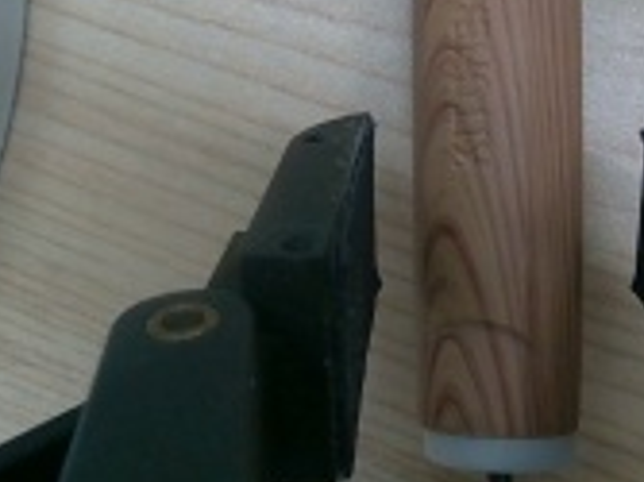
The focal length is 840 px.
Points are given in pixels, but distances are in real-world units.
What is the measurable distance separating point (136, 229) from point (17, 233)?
18 millimetres

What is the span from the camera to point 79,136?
133 millimetres

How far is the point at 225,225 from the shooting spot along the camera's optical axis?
0.432ft

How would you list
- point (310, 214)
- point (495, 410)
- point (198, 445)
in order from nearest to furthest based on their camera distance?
point (198, 445) < point (310, 214) < point (495, 410)

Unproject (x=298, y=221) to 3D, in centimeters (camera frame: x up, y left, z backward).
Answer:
(0.2, 0.2, -7.9)

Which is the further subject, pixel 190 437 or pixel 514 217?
pixel 514 217

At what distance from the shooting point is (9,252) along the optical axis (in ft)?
0.447

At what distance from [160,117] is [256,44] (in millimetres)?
18

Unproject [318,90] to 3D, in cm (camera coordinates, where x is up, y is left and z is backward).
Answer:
(2.3, 0.0, -12.8)

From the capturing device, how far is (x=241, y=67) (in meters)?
0.129

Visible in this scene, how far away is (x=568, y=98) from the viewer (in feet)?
0.341

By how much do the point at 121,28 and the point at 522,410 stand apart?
81 millimetres

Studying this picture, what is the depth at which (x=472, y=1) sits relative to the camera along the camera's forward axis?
0.338 ft

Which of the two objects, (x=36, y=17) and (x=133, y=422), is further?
(x=36, y=17)

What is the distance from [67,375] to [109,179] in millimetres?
30

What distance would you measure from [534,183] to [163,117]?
59 mm

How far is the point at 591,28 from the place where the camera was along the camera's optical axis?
122 millimetres

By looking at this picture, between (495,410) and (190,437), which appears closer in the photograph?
(190,437)

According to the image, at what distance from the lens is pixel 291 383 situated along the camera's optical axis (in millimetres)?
78

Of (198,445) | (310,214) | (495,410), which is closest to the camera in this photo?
(198,445)

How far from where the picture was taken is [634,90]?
12.2cm

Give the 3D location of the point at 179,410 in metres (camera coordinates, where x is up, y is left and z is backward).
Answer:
(-0.012, 0.010, -0.063)

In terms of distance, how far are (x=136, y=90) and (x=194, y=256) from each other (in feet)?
0.087
